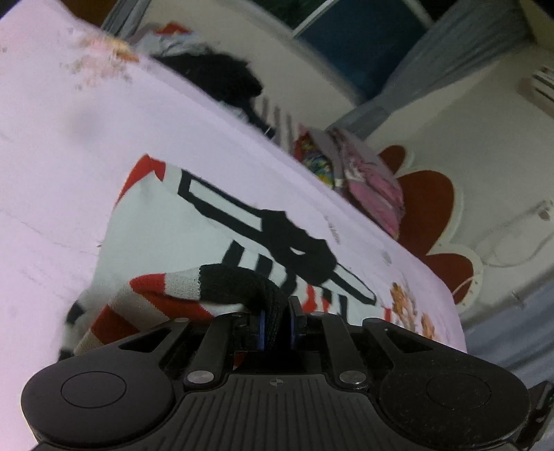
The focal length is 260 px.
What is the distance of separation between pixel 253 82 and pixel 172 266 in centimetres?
119.6

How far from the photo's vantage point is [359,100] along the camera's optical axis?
162.9 cm

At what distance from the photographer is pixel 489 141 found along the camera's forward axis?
1.17m

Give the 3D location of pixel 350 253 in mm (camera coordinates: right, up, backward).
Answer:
(143, -24, -491)

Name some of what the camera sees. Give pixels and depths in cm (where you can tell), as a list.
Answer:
- bed (52,180)
- striped knit sweater (145,243): 20.7 cm

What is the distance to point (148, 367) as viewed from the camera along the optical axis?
6.0 cm

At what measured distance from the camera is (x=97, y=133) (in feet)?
0.73

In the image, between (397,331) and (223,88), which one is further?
(223,88)

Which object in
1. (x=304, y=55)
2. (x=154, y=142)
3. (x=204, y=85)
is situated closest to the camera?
(x=154, y=142)

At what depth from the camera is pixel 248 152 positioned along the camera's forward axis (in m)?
0.42

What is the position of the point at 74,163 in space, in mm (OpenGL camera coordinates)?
(-201, 77, -190)

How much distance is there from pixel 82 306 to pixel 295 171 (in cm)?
44.9

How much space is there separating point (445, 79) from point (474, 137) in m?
0.51

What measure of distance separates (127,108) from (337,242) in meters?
0.42

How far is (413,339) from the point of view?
77 mm

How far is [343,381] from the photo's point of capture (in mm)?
59

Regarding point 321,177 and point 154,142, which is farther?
point 321,177

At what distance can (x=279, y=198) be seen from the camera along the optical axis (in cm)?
41.4
